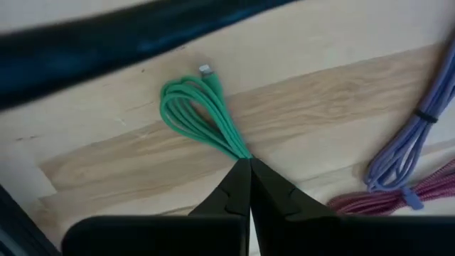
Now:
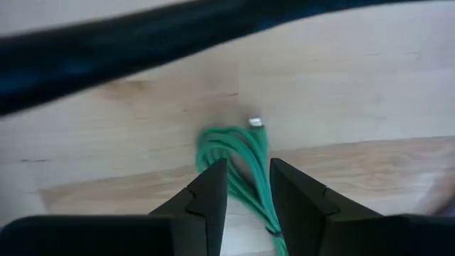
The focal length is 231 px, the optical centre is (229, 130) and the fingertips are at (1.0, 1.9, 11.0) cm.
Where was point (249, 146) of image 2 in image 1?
[203, 91]
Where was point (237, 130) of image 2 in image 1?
[190, 79]
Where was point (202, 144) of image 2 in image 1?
[163, 96]
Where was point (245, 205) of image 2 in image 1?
[213, 145]
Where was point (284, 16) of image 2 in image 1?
out of view
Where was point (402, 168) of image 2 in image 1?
[357, 92]
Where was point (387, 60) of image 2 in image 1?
out of view
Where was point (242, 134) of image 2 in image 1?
[196, 82]
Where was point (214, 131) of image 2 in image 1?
[171, 84]
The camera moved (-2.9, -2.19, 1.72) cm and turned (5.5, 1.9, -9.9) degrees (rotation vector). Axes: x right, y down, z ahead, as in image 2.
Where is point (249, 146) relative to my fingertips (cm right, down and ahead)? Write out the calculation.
In image 1: (203, 91)
Lens distortion: small
With the camera's turn undone = (203, 91) rotated by (-5.5, -1.9, 9.9) degrees = (201, 109)
Shift in x = 201 - 249 = -48 px
Pixels from centre = 201 - 229 = -28 px
Depth = (focal length * move right - pixels from centre * move ahead) / shift = (231 * (-2.9) - (-28) * 1.72) / (-48) = (-669.9 - (-48.16)) / (-48) = -621.74 / (-48) = 13.0 cm
Right of the camera = (x - centre x) * depth / focal length = (249 - 229) * 13.0 / 231 = 1.1 cm
Down from the camera = (y - centre y) * depth / focal length = (146 - 130) * 13.0 / 231 = 0.9 cm
From the fingertips = (right, down, depth) - fingertips = (1.1, 0.9, 13.0) - (1.0, 1.9, 11.0) = (0.1, -1.0, 2.0) cm
Would closing now pinch that exact spot? no
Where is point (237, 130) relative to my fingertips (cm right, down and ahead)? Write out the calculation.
In image 1: (190, 79)
Lens distortion: small
With the camera's turn undone = (190, 79) rotated by (-5.5, -1.9, 9.9) degrees = (190, 95)
Shift in x = 190 - 237 = -47 px
Pixels from centre = 190 - 229 = -39 px
Depth = (focal length * move right - pixels from centre * move ahead) / shift = (231 * (-2.9) - (-39) * 1.72) / (-47) = (-669.9 - (-67.08)) / (-47) = -602.82 / (-47) = 12.8 cm
Right of the camera = (x - centre x) * depth / focal length = (237 - 229) * 12.8 / 231 = 0.4 cm
Down from the camera = (y - centre y) * depth / focal length = (130 - 130) * 12.8 / 231 = 0.0 cm
From the fingertips = (right, down, depth) - fingertips = (0.4, 0.0, 12.8) - (1.0, 1.9, 11.0) = (-0.6, -1.9, 1.8) cm
Would closing now pinch that exact spot? no
